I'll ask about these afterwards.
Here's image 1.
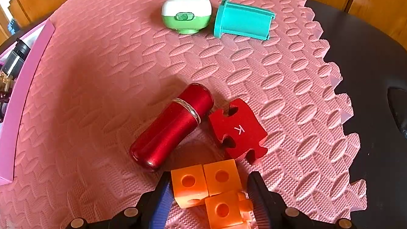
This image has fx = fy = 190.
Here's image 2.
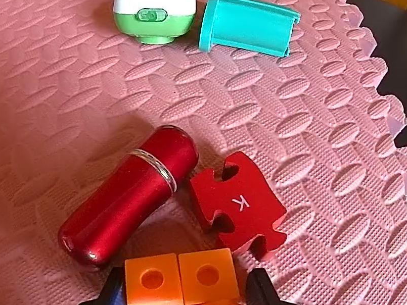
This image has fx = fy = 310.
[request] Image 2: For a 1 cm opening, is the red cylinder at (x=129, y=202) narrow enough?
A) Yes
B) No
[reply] B
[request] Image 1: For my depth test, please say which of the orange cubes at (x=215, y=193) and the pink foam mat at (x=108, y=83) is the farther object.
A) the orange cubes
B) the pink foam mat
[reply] B
